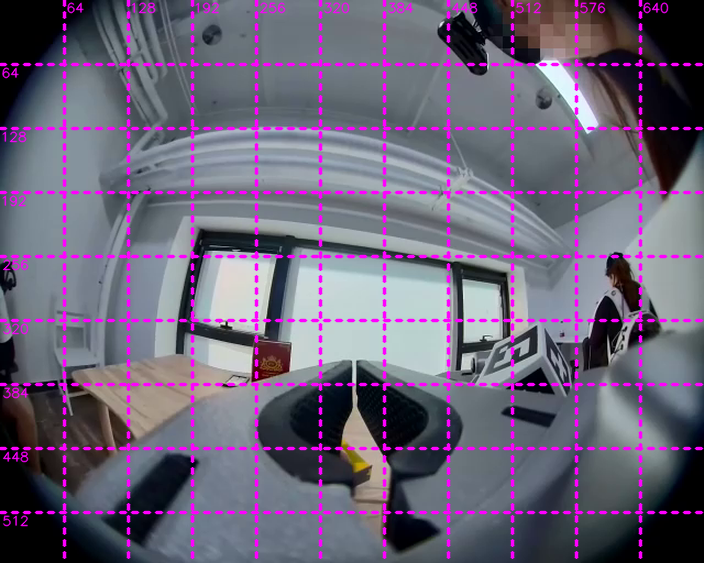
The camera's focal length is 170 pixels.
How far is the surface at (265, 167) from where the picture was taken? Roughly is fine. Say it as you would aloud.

Eighty-five centimetres.

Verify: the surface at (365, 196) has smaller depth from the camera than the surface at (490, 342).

Yes.

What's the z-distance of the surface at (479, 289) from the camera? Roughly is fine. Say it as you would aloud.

One hundred sixty-one centimetres.

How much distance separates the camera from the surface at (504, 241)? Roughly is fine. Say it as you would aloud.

One hundred forty-one centimetres.

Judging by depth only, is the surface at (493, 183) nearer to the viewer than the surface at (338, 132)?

No.

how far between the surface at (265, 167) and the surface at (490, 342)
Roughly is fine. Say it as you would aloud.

Two hundred fifty-eight centimetres.

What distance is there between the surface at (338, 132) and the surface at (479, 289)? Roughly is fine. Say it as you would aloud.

One hundred ninety-seven centimetres.

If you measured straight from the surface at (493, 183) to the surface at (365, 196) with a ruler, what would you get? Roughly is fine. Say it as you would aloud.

One hundred ninety-seven centimetres.

